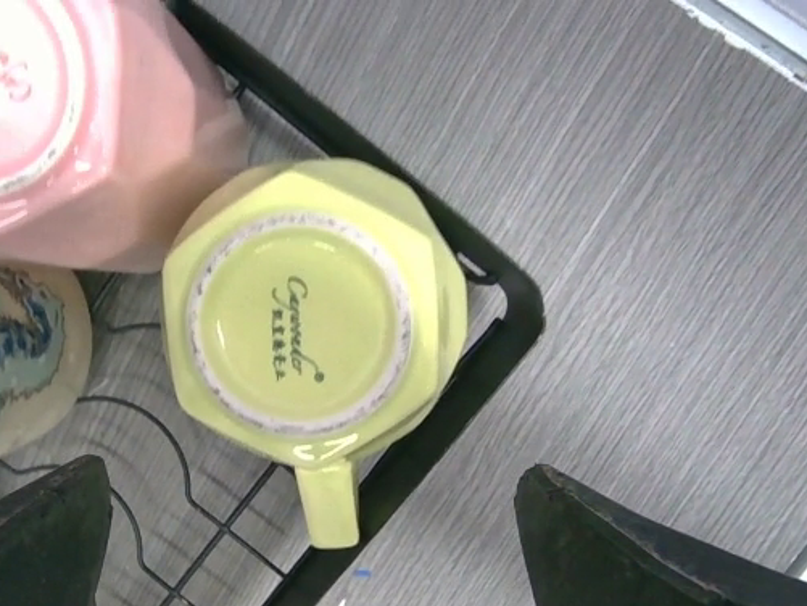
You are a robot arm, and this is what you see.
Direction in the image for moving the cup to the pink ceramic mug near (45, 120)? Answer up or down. Up
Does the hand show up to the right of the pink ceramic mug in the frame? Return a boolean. True
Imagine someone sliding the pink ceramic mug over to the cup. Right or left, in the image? Right
